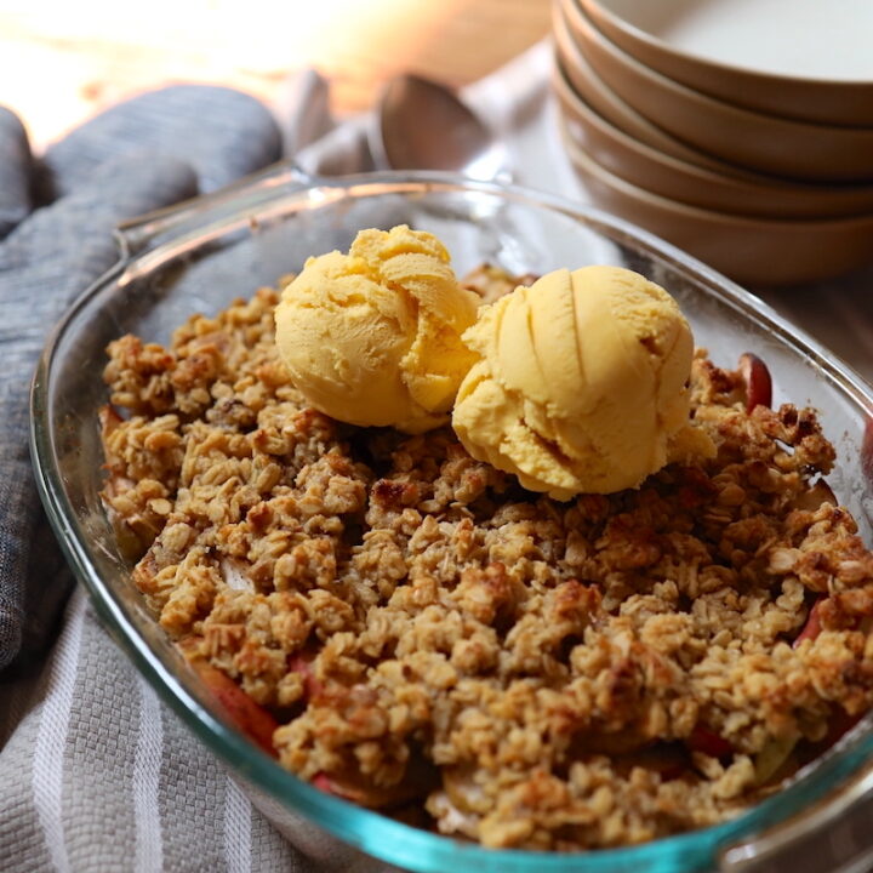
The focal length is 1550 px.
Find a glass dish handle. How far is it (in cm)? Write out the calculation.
Location: (207, 207)
Edge pixels: (120, 244), (307, 173)
Size in pixels = sqrt((307 - 120)^2 + (244 - 173)^2) = 200 px
Real size ≈ 6.2 cm
Depth = focal length * real size / size in pixels = 1550 * 6.2 / 200 = 48.0 cm
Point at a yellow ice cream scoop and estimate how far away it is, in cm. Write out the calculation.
Location: (576, 381)
Edge pixels: (472, 454), (678, 311)
Size in pixels = sqrt((678 - 472)^2 + (454 - 311)^2) = 251 px
Real size ≈ 6.1 cm
Depth = focal length * real size / size in pixels = 1550 * 6.1 / 251 = 37.7 cm
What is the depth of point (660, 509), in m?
0.384
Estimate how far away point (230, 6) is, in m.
0.668
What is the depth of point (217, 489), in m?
0.394
